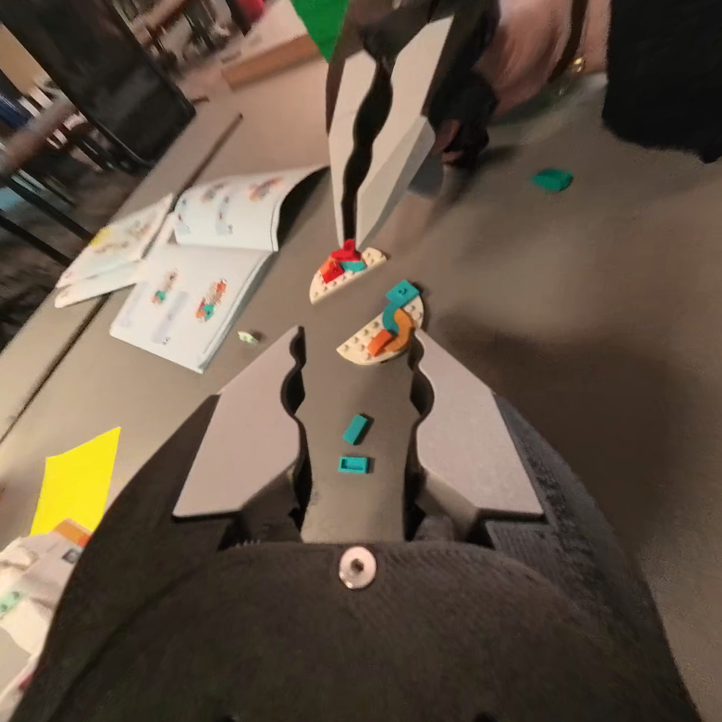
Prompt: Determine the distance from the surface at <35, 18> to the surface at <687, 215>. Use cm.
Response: approximately 218 cm

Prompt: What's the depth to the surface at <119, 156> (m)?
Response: approximately 1.61 m

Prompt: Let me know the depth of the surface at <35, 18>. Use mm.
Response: approximately 1189 mm

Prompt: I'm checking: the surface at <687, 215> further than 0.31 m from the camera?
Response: no

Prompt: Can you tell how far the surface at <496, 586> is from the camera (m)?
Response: approximately 0.05 m

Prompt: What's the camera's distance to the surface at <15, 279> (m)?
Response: approximately 2.63 m

